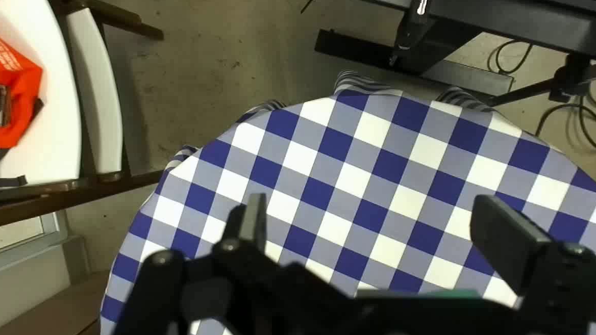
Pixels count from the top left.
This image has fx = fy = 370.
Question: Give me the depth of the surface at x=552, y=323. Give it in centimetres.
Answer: 7.9 cm

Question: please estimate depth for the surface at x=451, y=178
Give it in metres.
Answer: 0.555 m

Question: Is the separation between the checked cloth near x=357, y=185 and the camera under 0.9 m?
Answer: yes

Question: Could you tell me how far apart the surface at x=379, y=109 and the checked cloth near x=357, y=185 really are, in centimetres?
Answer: 12.0 cm

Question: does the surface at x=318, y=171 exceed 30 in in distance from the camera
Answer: no

